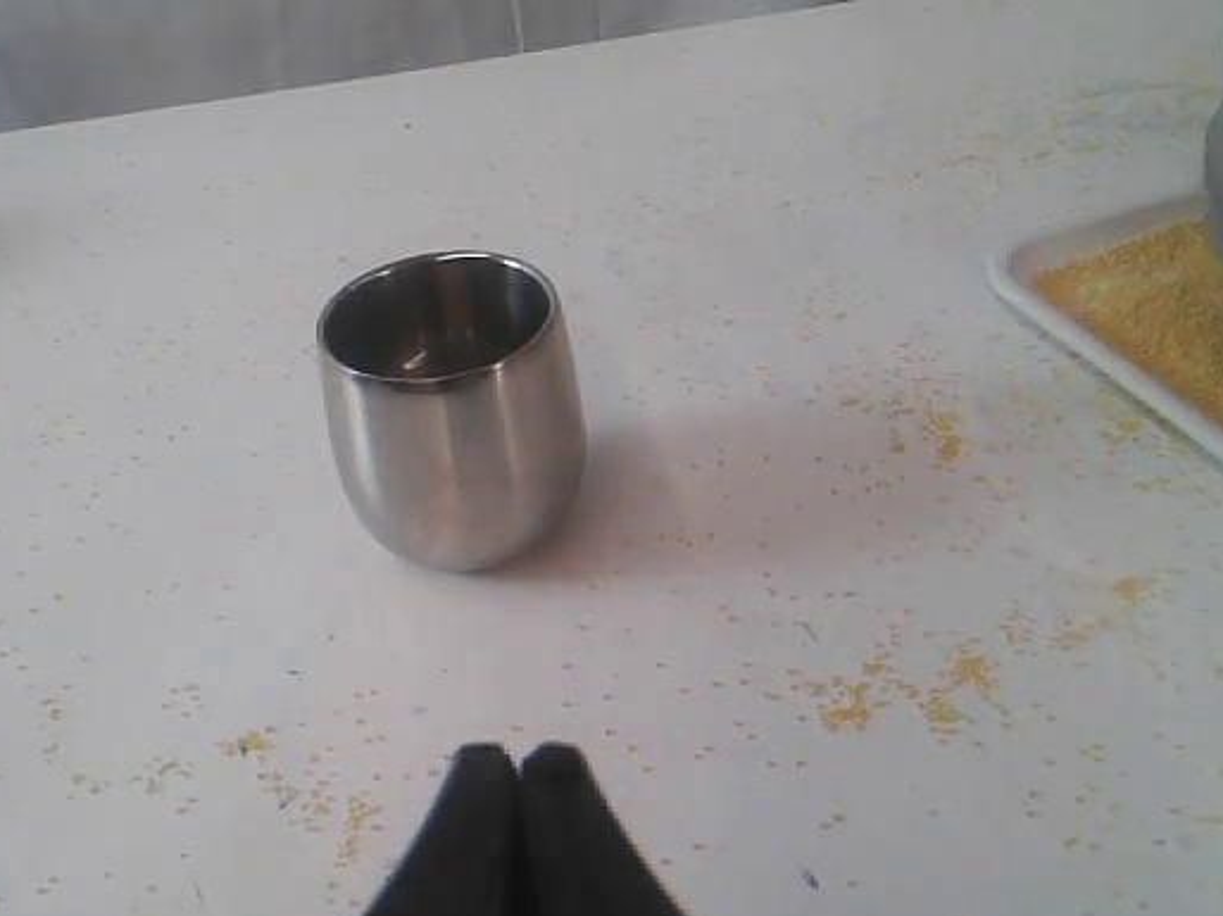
From the small steel cup @ <453, 410> to the white tray @ <1014, 267> it is 25.2 cm.
The small steel cup @ <453, 410> is approximately 7.1 cm in width.
In terms of distance to the camera, between the small steel cup @ <453, 410> and the white tray @ <1014, 267> the larger belongs to the white tray.
